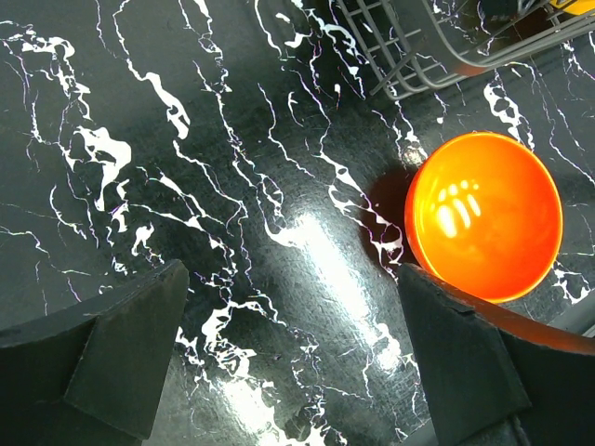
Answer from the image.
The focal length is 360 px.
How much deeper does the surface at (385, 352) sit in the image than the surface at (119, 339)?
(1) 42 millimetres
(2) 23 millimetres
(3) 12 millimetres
(1)
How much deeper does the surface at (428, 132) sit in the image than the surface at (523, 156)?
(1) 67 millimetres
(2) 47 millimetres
(2)
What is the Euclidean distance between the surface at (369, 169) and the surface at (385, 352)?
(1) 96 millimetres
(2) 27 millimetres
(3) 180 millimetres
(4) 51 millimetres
(3)
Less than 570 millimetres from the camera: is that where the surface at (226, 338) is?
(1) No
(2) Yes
(2)
